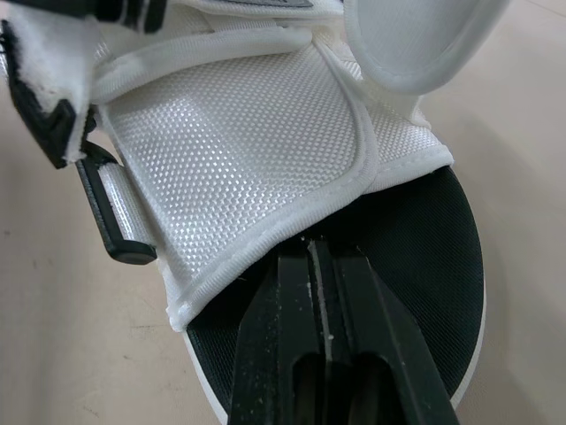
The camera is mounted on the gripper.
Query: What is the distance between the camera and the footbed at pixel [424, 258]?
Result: About 9.7 cm.
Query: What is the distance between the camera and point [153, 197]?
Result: About 8.7 cm.
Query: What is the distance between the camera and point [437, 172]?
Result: About 11.3 cm.
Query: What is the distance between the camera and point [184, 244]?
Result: About 8.4 cm.
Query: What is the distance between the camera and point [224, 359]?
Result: About 8.4 cm.
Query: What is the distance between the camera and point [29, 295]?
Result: About 14.9 cm.
